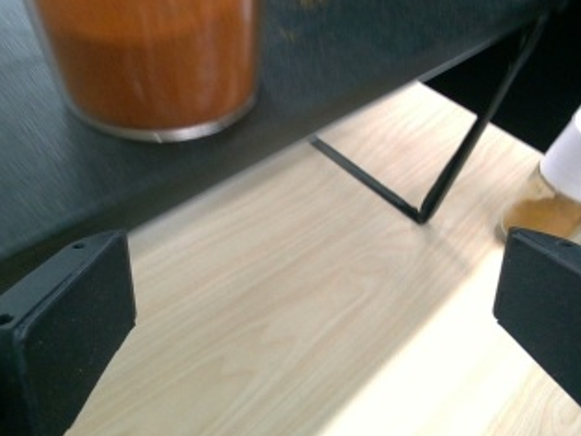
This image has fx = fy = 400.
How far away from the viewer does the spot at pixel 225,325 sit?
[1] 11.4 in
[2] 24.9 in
[1] 11.4 in
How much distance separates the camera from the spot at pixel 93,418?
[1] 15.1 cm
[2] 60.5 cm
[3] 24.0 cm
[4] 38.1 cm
[3] 24.0 cm
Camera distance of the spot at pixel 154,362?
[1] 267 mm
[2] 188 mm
[1] 267 mm
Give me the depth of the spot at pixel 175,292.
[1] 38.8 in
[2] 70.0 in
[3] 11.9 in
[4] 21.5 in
[3] 11.9 in
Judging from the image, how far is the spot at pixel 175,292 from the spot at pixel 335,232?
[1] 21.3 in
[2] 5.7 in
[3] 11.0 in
[2] 5.7 in
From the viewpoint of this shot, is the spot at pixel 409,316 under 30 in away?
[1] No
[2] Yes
[2] Yes
